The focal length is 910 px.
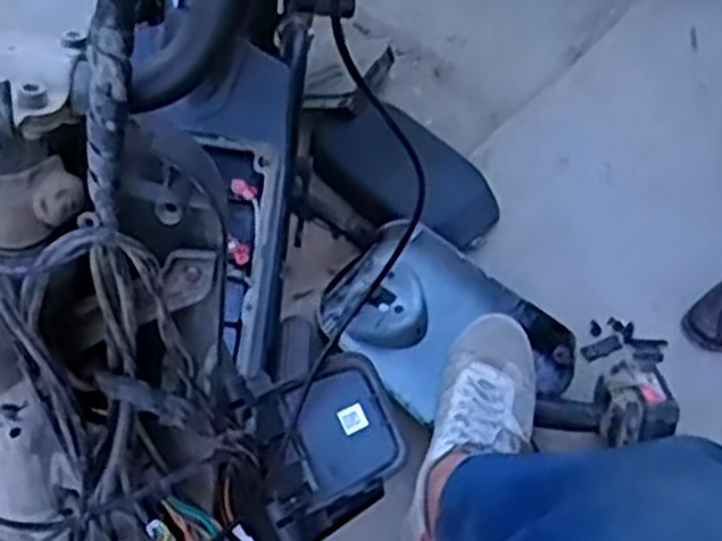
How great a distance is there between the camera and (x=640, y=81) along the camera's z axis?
1.367 m

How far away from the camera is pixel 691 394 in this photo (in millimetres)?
1090

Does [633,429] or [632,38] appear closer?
[633,429]

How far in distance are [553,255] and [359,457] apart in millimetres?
801

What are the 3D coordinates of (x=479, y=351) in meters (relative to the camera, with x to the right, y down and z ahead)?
(0.121, 0.083, 0.927)

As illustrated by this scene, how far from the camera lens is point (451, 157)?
126.6 cm

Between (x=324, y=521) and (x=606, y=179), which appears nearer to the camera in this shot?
(x=324, y=521)

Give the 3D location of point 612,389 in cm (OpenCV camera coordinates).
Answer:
(29.2, 13.8, 105.3)

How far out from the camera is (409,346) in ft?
3.651

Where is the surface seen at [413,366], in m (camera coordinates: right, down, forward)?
(0.064, 0.117, 1.105)

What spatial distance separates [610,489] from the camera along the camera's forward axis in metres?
0.485

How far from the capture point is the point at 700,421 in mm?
1070

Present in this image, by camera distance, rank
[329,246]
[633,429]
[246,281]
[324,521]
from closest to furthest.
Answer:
[324,521] → [246,281] → [633,429] → [329,246]

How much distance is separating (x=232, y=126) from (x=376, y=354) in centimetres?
32.4

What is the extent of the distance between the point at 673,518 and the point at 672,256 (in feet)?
2.926

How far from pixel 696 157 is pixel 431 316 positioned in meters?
0.490

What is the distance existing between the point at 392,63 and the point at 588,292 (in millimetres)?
443

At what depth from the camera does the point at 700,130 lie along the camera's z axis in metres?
1.311

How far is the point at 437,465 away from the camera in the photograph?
0.865 metres

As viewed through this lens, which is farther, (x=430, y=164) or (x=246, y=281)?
(x=430, y=164)

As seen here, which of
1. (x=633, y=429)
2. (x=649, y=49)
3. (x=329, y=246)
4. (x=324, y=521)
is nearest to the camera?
(x=324, y=521)

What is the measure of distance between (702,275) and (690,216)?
89mm

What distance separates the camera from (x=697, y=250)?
1263 millimetres
